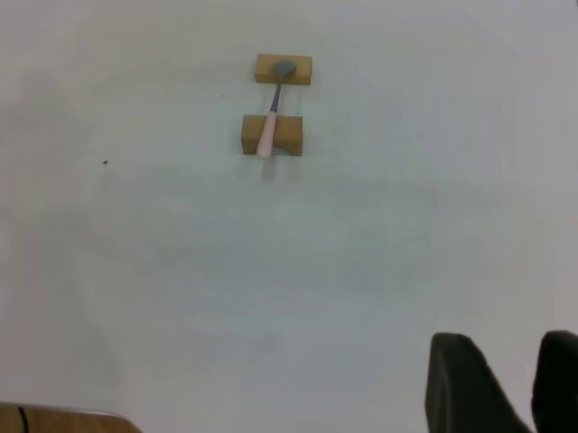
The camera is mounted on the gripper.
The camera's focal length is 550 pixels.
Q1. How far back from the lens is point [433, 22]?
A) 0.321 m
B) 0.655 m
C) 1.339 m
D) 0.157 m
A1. B

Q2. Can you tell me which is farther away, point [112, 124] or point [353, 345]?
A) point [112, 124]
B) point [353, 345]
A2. A

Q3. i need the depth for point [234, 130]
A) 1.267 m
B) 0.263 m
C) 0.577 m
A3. C

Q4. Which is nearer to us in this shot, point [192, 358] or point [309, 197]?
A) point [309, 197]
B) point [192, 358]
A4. B

